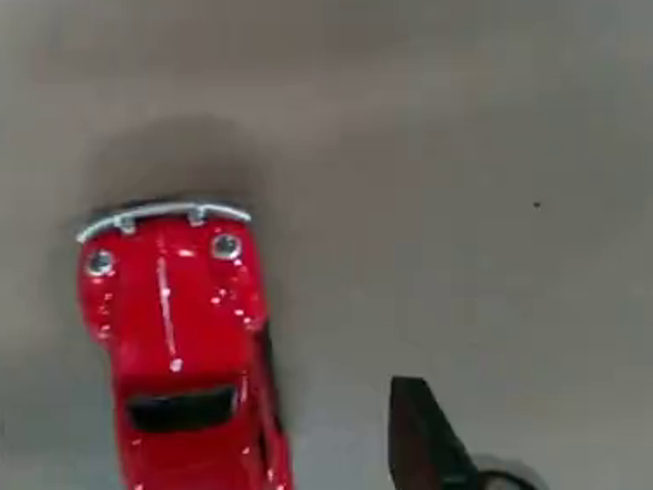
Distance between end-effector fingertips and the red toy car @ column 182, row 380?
0.4 cm
